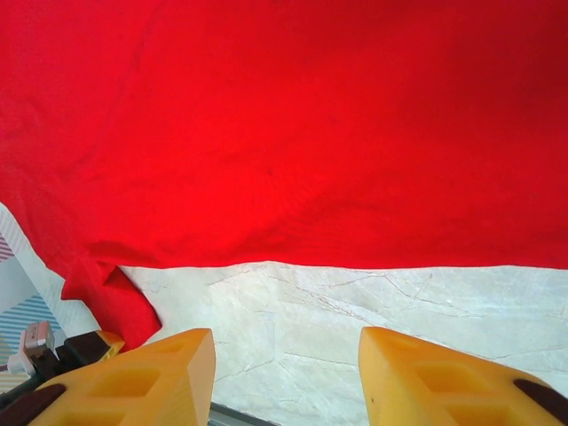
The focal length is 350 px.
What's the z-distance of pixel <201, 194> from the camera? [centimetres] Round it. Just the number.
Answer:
23
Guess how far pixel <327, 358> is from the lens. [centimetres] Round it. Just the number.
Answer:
24
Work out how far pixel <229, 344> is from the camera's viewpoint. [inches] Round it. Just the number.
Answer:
12
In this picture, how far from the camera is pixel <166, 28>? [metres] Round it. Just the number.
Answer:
0.19
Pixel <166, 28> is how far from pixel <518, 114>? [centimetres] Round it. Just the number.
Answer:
17
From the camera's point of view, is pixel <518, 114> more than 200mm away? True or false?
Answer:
false
